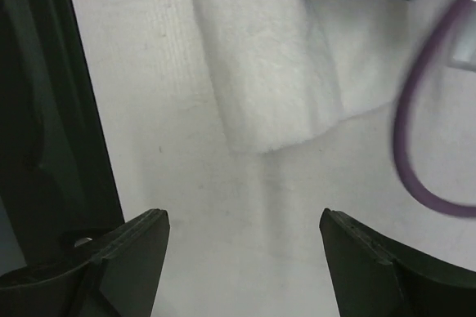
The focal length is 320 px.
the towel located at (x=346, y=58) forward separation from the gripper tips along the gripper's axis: 191 mm
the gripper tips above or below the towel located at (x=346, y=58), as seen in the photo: below
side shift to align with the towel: 97 mm right
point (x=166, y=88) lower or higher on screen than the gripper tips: higher
